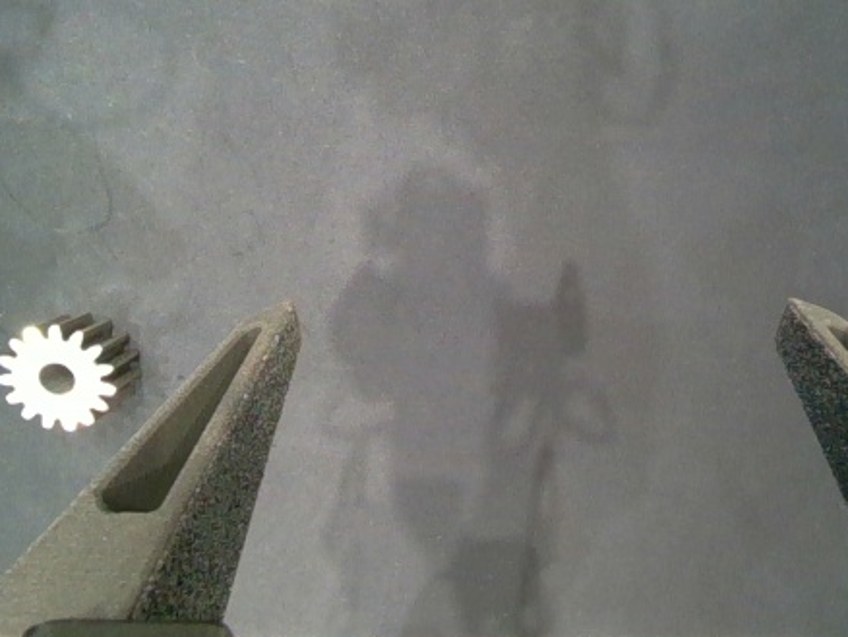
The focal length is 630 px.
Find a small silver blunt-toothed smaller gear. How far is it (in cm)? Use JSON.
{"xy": [74, 364], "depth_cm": 28.8}
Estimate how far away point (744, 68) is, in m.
0.314
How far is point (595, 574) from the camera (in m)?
0.381
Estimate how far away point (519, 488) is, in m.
0.361
